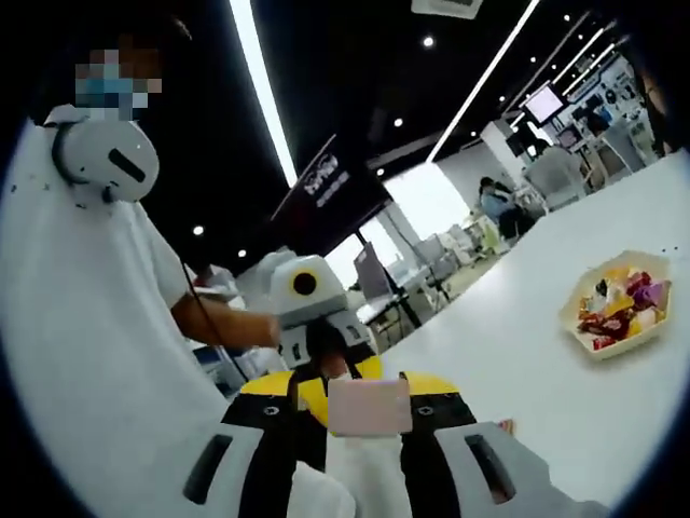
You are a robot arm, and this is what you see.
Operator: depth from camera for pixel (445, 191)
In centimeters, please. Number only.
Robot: 505.4
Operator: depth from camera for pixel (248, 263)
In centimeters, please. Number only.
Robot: 480.8
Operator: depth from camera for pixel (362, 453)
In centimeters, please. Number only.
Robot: 26.8
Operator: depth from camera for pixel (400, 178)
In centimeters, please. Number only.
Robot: 527.1
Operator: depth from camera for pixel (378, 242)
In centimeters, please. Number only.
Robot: 504.9
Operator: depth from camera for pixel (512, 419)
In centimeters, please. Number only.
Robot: 16.7
